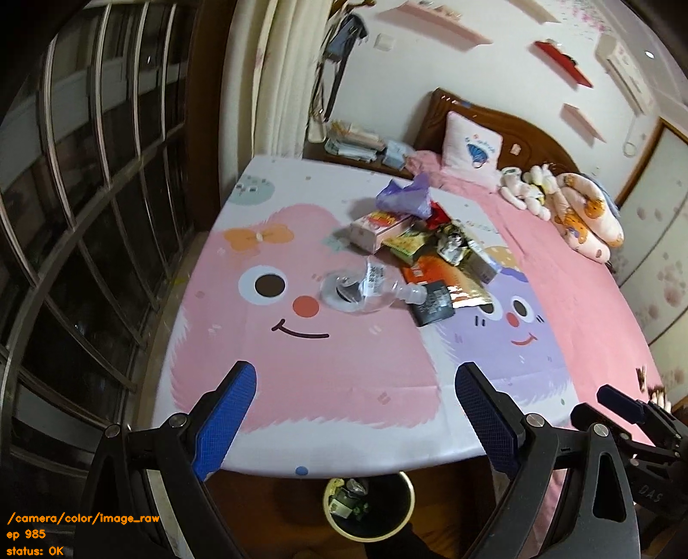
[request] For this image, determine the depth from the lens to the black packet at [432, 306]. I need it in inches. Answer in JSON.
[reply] {"answer_in": 15.3}
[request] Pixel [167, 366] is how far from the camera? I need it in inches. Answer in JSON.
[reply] {"answer_in": 9.4}
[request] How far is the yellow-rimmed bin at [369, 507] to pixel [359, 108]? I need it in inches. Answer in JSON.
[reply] {"answer_in": 76.8}
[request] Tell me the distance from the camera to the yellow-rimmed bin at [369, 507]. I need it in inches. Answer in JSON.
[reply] {"answer_in": 24.2}
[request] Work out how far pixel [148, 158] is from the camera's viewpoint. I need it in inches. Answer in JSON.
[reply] {"answer_in": 21.0}
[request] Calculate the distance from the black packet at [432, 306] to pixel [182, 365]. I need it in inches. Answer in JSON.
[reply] {"answer_in": 13.8}
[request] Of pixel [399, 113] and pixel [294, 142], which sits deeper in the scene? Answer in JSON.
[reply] {"answer": "pixel [399, 113]"}
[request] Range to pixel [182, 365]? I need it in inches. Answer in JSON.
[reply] {"answer_in": 9.7}
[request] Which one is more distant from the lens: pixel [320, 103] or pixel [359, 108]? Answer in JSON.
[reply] {"answer": "pixel [359, 108]"}
